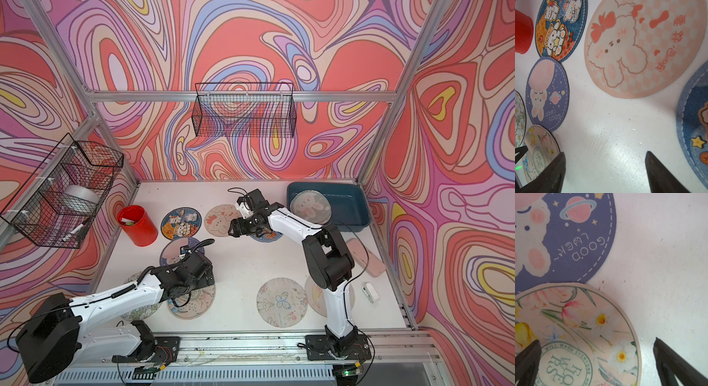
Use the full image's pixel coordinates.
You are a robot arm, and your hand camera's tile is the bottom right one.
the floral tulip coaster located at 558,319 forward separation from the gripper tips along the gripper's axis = 3.2 cm
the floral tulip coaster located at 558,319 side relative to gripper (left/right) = left
